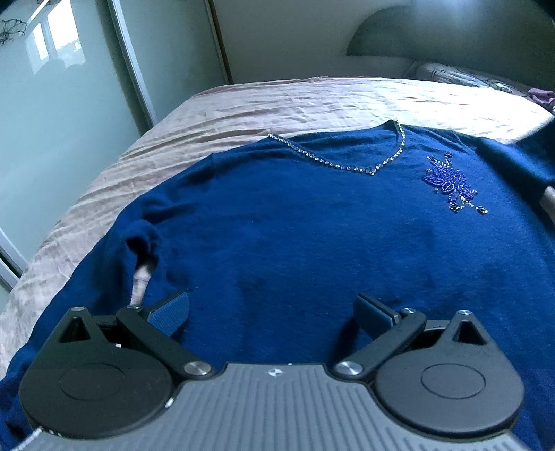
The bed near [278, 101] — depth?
approximately 48.9 cm

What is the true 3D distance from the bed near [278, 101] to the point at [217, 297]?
approximately 45.0 cm

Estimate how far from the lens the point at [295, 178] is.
approximately 26.6 cm

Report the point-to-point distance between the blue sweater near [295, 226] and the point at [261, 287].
approximately 6.4 cm

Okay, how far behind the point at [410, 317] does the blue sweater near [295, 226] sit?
approximately 12.6 cm

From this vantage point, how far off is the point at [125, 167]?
approximately 38.0 cm

